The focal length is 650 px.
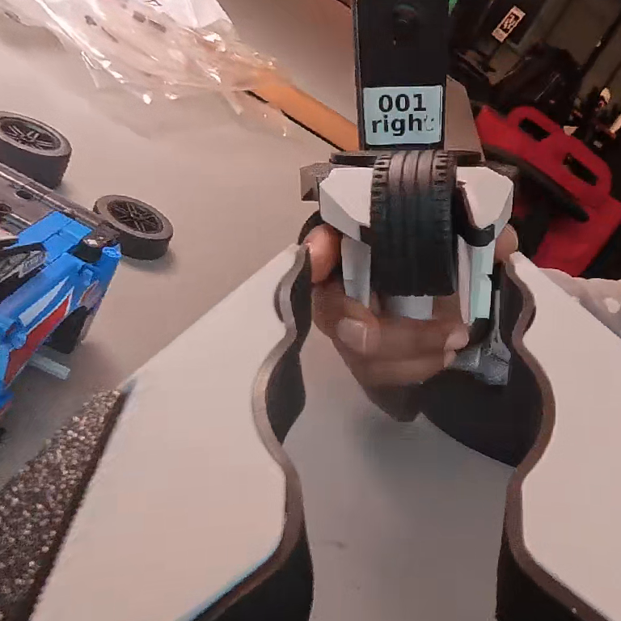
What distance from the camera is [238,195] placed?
51.2 centimetres

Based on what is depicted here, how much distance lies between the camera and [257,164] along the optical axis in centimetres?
58.3

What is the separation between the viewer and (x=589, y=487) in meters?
0.074

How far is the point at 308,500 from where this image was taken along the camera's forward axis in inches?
11.30

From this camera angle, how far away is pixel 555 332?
102 millimetres

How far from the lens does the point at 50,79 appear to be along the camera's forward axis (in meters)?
0.509
